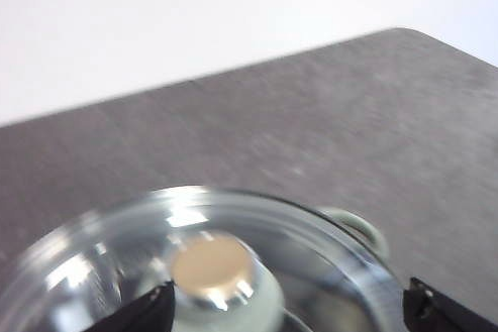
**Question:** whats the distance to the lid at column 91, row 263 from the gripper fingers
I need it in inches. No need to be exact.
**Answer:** Close to 8 inches.

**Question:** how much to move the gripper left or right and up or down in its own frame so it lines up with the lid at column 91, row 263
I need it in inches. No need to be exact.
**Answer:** It's 5 inches left and 3 inches down.

